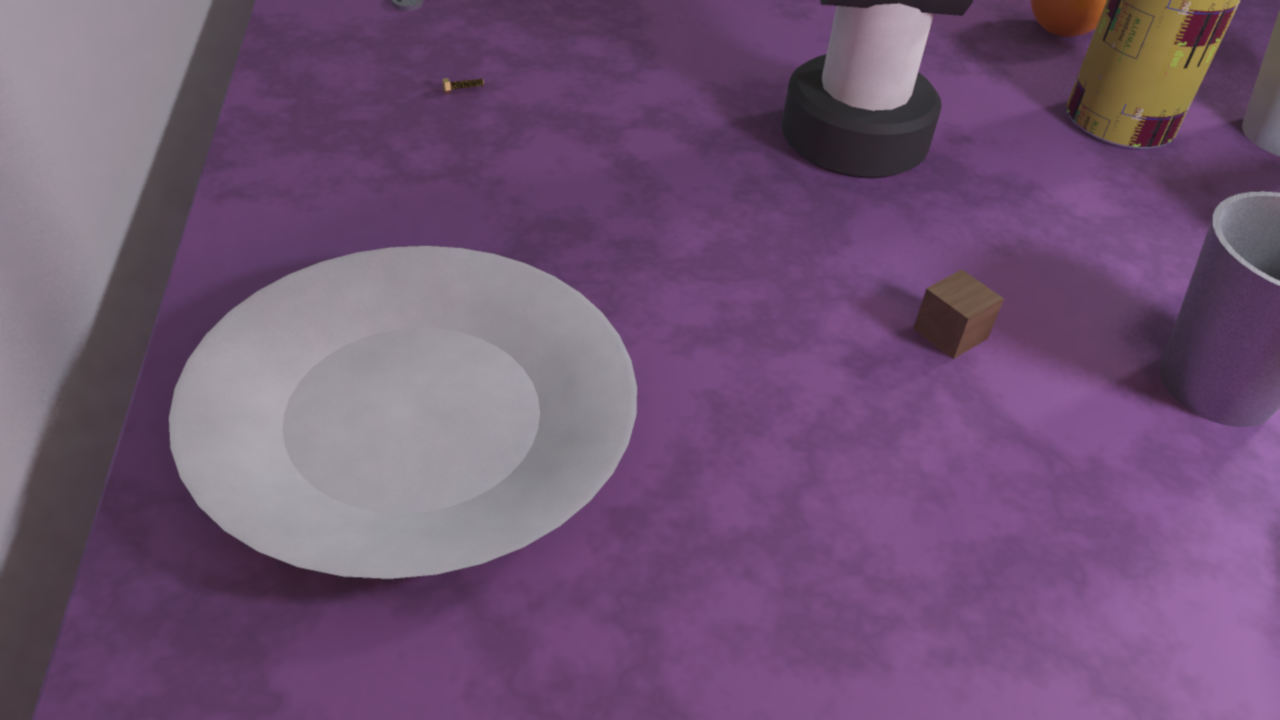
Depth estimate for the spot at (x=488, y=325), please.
0.492 m
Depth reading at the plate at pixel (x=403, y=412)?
0.454 m
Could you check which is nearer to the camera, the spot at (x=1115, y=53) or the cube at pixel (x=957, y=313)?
the cube at pixel (x=957, y=313)
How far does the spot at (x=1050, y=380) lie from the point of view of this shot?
0.501 m
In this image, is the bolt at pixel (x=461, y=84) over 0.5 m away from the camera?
yes
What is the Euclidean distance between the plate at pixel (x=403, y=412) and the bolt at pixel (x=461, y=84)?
0.264 m
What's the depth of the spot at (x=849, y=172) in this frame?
0.604 m
